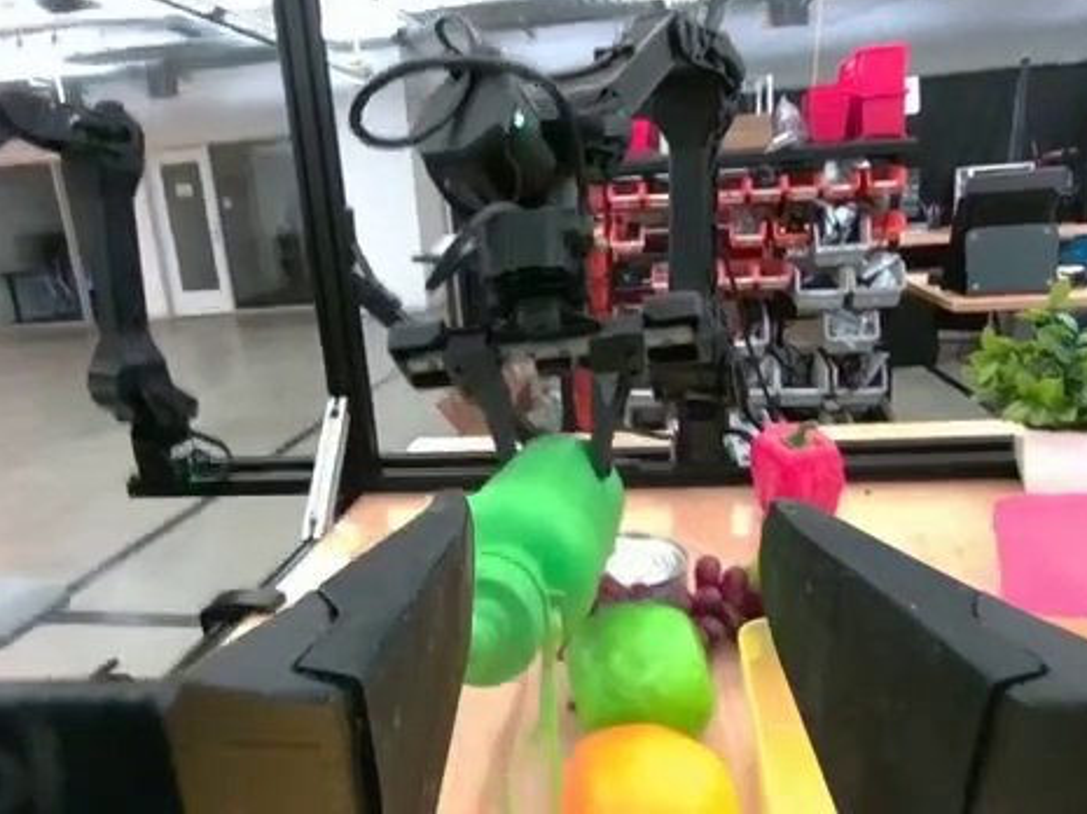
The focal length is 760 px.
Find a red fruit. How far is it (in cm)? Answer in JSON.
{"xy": [707, 569], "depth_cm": 49.5}
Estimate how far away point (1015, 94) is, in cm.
442.2
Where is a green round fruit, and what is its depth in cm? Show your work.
Pixel: (639, 660)
Edges: (569, 670), (709, 670)
Size in pixels = 709 - 569 = 140 px
Actual size: about 7.0 cm
Distance from the camera = focal length * actual size / size in pixels = 760 * 7.0 / 140 = 38.0 cm
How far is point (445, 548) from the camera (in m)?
0.086
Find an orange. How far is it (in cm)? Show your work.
Pixel: (639, 770)
Edges: (566, 769), (725, 769)
Size in pixels = 725 - 566 = 159 px
Actual size: about 6.7 cm
Distance from the camera = focal length * actual size / size in pixels = 760 * 6.7 / 159 = 32.0 cm
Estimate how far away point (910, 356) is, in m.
3.603
